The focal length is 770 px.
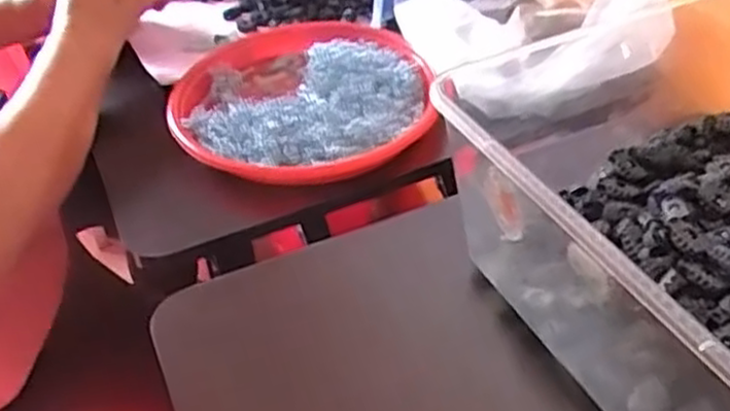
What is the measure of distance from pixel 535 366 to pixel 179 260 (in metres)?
0.276

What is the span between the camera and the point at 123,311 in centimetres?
67.6

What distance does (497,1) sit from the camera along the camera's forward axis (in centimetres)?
82.4

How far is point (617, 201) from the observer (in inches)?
19.99

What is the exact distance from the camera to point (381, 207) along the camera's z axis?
641mm

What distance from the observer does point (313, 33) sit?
30.27 inches

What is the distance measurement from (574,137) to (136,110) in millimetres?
401

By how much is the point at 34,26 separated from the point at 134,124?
0.246m

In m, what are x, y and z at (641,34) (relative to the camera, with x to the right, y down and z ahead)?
(0.205, -0.126, 0.567)

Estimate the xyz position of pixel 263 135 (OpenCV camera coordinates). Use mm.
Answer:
(-86, -59, 645)

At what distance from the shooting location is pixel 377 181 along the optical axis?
627 millimetres

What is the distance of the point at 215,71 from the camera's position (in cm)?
74.3

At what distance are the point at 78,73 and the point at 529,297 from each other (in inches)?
18.33

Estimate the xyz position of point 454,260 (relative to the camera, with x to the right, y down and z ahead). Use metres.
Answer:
(0.065, 0.040, 0.558)

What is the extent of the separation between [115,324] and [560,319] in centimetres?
41.4

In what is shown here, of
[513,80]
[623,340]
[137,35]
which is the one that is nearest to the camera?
[623,340]

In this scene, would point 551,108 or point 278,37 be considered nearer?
point 551,108

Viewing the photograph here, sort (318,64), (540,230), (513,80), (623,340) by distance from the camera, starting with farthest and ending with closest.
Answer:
(318,64)
(513,80)
(540,230)
(623,340)

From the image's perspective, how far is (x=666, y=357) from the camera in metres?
0.395

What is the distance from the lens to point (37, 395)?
726 millimetres

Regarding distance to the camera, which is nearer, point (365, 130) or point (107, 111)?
point (365, 130)

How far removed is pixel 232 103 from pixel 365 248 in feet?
0.679
